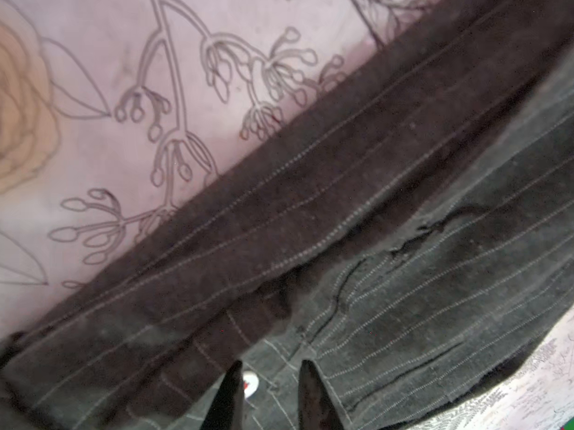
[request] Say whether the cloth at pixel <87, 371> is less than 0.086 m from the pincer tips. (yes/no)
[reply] yes
